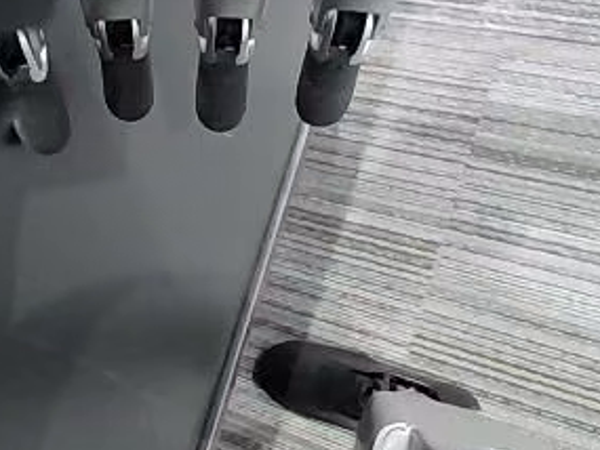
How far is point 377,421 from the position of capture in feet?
1.198

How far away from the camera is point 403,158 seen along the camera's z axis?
2.117 feet

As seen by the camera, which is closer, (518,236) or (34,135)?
(34,135)

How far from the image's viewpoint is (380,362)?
1.973 ft

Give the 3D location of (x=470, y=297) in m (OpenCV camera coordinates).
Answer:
(0.142, 0.063, 0.605)

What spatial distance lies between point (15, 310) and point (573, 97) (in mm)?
561

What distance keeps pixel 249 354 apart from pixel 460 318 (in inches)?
7.32

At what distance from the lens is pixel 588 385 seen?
1.888 ft

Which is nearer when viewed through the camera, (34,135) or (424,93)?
(34,135)

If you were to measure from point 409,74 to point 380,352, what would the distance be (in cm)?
26.1

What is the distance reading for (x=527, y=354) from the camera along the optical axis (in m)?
0.588

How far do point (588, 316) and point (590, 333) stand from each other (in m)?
0.014

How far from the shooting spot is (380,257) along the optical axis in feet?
2.051

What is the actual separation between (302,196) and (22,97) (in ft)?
1.687

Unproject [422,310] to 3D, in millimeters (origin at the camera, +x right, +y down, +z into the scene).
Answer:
(104, 75, 608)

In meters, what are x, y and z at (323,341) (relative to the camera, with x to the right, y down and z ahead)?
(0.020, 0.106, 0.614)

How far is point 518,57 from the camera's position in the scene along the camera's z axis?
2.136 ft

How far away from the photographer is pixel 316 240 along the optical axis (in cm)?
63.9

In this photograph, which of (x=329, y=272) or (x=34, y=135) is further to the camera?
(x=329, y=272)

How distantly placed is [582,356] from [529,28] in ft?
0.955

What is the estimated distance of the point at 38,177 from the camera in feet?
0.595
